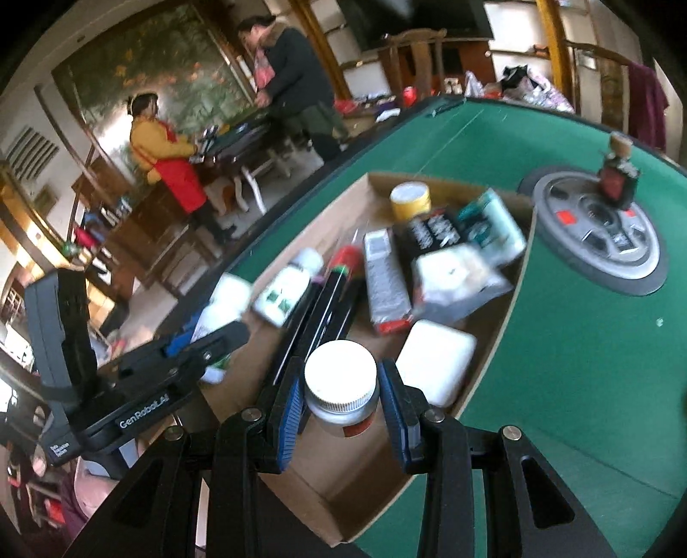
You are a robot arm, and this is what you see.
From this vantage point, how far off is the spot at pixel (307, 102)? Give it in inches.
45 in.

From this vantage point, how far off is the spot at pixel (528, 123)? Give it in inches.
13 in.

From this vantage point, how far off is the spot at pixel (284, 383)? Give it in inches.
4 in.

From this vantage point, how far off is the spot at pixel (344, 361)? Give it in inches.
4 in.

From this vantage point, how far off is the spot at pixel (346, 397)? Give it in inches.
4 in.

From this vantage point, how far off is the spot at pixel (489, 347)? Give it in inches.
6 in.

